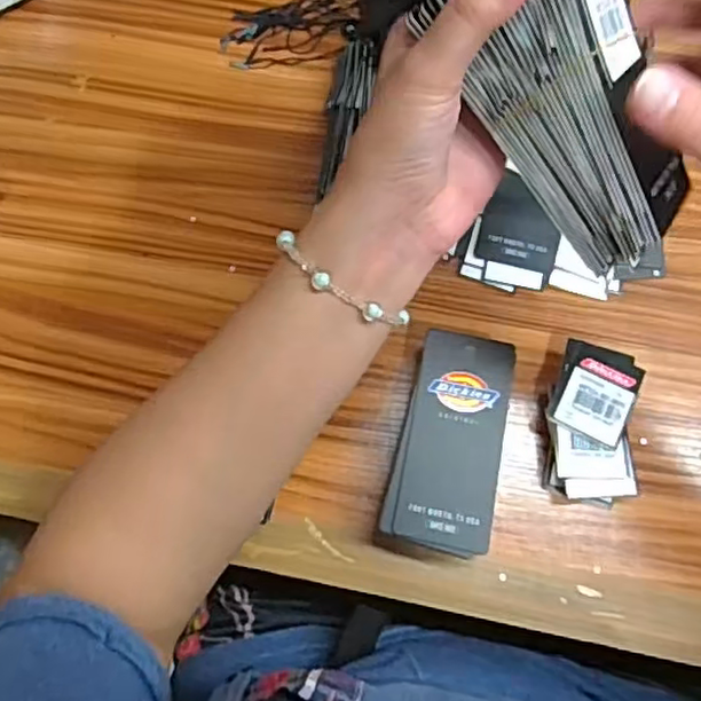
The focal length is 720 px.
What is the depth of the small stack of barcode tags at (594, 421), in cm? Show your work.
Edge pixels: (593, 344), (584, 501)
Real span: about 8.8 cm
Apparent span = sqrt((593 - 584)^2 + (501 - 344)^2) = 157 px
Depth = focal length * real span / apparent span = 720 * 8.8 / 157 = 40.4 cm
